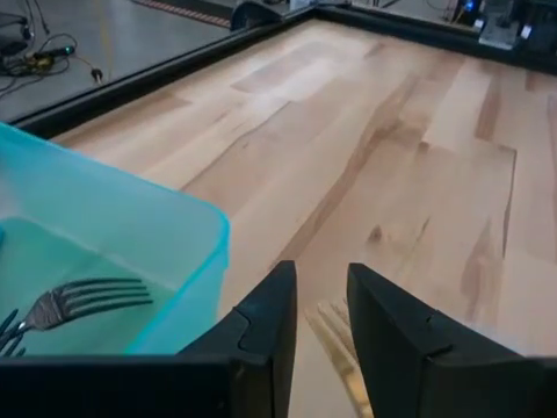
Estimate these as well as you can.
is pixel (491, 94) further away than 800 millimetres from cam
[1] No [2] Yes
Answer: [1]
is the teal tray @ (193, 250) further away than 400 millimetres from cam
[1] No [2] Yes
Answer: [1]
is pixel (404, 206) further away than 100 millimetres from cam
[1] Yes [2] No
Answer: [1]
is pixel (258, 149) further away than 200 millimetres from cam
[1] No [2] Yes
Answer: [2]
